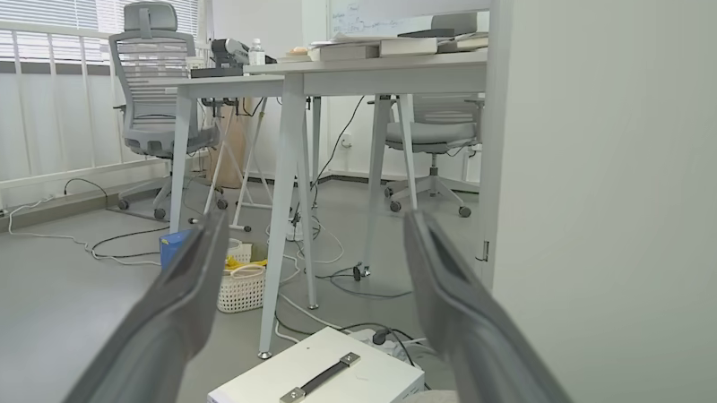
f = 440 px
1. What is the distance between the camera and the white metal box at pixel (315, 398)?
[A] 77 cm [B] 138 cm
[A]
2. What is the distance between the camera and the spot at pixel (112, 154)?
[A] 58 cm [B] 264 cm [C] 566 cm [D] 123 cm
[B]
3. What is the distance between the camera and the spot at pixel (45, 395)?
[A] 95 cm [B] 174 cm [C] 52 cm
[A]
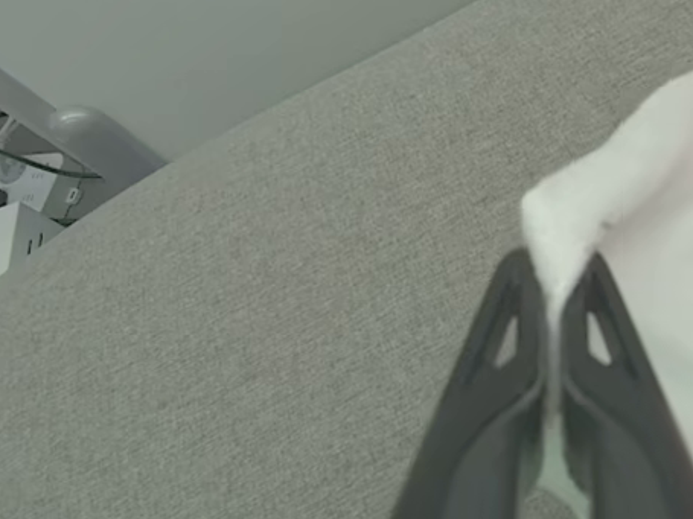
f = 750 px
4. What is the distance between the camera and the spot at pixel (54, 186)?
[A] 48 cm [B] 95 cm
[B]
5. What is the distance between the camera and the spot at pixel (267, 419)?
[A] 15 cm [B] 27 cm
[B]
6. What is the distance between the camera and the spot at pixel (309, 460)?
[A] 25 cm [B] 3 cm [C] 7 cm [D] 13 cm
[A]
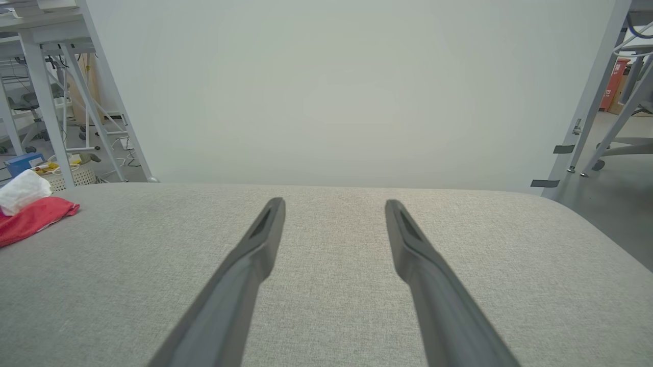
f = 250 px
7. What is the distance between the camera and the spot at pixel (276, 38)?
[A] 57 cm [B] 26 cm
[A]
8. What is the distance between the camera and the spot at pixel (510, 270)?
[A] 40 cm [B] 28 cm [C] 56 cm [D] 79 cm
[B]
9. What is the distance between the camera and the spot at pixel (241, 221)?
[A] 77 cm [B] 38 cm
[B]
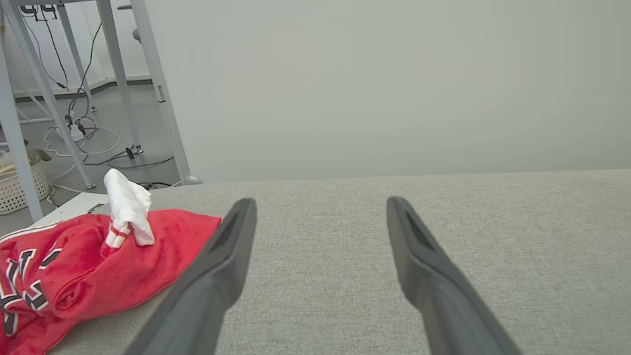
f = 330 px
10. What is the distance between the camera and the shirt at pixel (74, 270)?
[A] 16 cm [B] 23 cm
[B]
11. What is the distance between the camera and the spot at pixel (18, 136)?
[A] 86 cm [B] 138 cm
[A]
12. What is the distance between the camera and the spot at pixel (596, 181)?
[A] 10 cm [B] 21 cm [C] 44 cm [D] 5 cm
[C]
